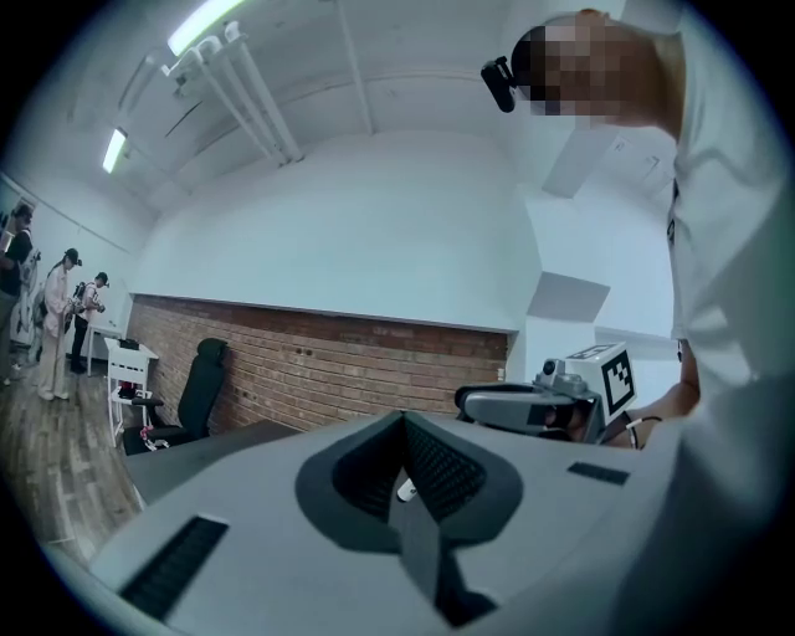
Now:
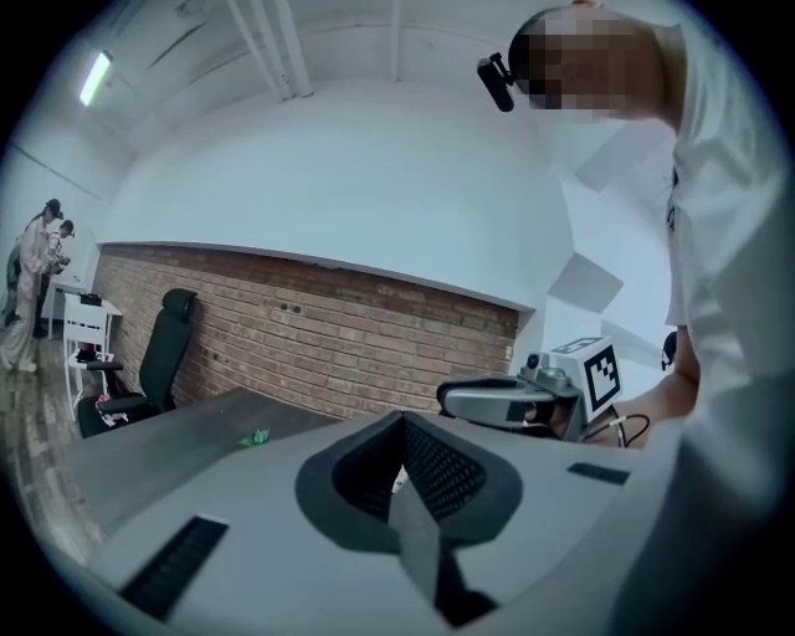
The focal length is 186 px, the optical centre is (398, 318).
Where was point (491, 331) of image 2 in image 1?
[479, 356]
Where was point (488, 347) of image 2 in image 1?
[478, 371]
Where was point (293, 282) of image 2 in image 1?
[305, 330]
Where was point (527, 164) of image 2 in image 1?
[498, 189]
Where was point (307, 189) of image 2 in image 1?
[307, 252]
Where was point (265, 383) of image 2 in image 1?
[286, 415]
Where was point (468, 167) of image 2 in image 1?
[440, 207]
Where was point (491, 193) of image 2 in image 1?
[463, 228]
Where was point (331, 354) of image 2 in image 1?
[339, 389]
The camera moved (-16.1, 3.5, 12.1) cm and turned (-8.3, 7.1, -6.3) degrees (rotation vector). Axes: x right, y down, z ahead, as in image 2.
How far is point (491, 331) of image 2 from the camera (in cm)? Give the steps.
Same point in image 1: (479, 356)
Lens distortion: small
Corrected for the turn = (479, 356) rotated by (8.3, -7.1, 6.3) degrees = (449, 334)
Parallax in x = 449 - 491 = -42 px
Pixels from centre = 449 - 398 = 51 px
Depth = (focal length · move right - pixels from centre · move ahead) / parallax = (186 · (-16.1) - 51 · 12.1) / (-42) = (-2994.6 - 617.1) / (-42) = -3611.7 / (-42) = 86.0 cm
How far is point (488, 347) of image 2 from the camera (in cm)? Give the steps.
Same point in image 1: (478, 371)
Lens distortion: small
Corrected for the turn = (478, 371) rotated by (8.3, -7.1, 6.3) degrees = (446, 348)
Parallax in x = 446 - 488 = -42 px
Pixels from centre = 446 - 398 = 48 px
Depth = (focal length · move right - pixels from centre · move ahead) / parallax = (186 · (-16.1) - 48 · 12.1) / (-42) = (-2994.6 - 580.8) / (-42) = -3575.4 / (-42) = 85.1 cm
